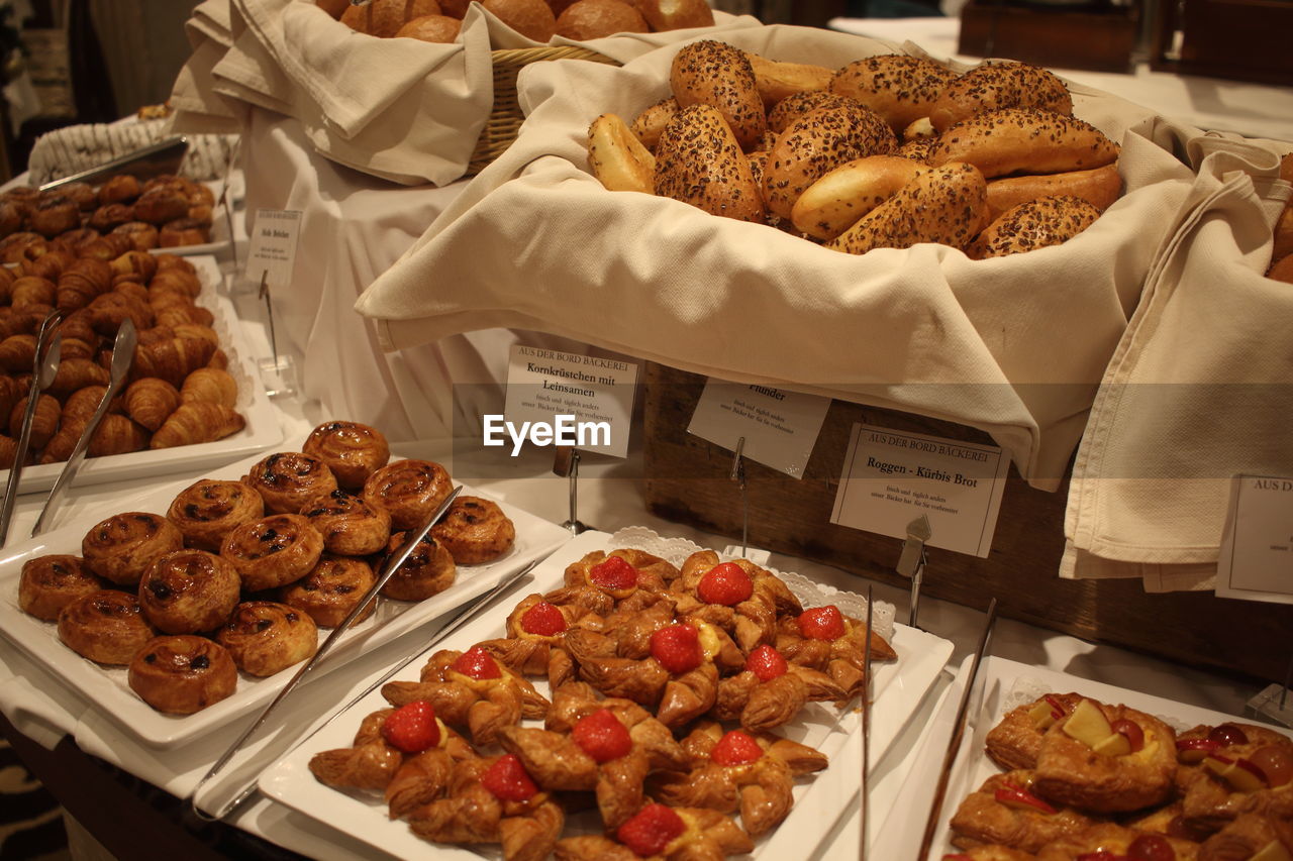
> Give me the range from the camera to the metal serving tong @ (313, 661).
65 cm.
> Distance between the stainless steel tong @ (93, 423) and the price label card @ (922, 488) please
53 cm.
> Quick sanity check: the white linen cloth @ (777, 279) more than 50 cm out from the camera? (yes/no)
Yes.
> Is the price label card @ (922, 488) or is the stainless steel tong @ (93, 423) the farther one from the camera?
The stainless steel tong.
